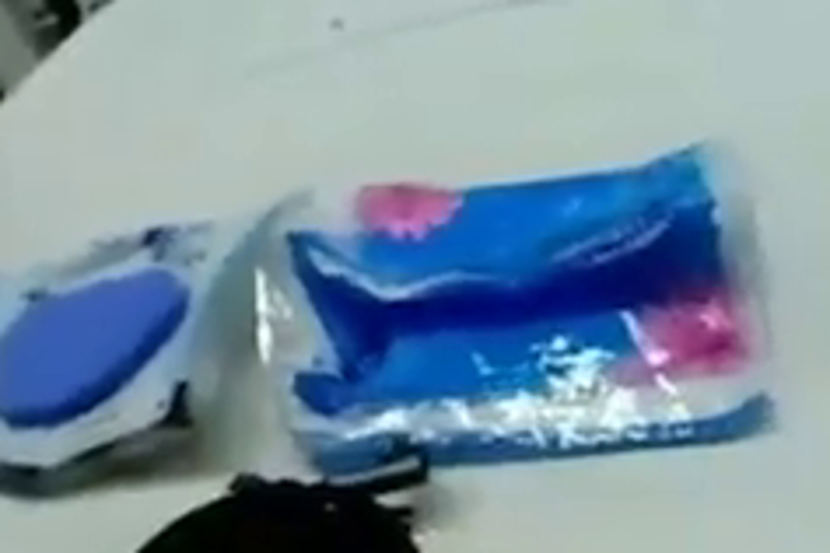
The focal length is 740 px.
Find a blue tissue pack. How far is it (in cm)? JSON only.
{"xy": [572, 313], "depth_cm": 19.5}
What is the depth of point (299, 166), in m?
0.334
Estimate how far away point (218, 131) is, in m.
0.401
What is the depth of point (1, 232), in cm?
43.3
